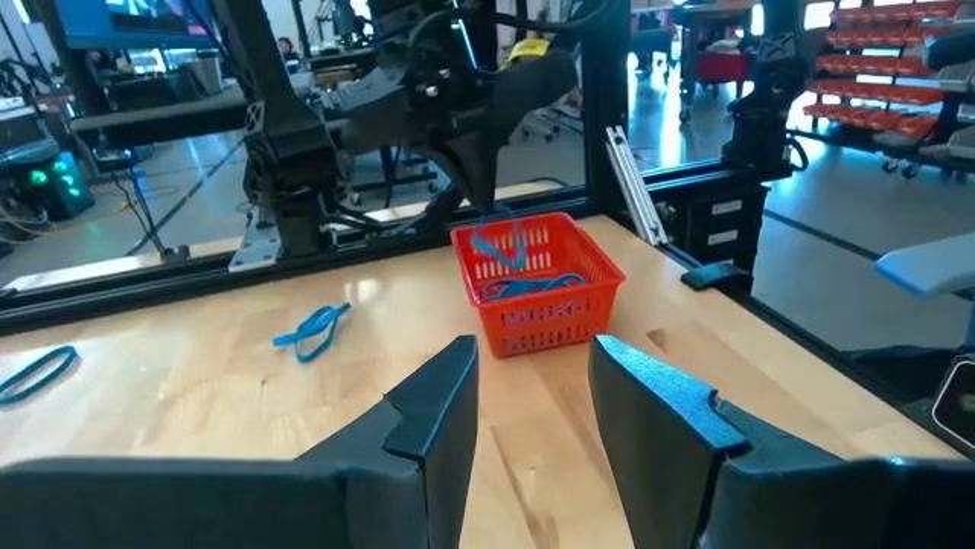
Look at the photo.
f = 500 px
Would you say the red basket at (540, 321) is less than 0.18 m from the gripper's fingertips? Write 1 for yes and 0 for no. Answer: 0
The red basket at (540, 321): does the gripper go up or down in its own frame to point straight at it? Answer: down
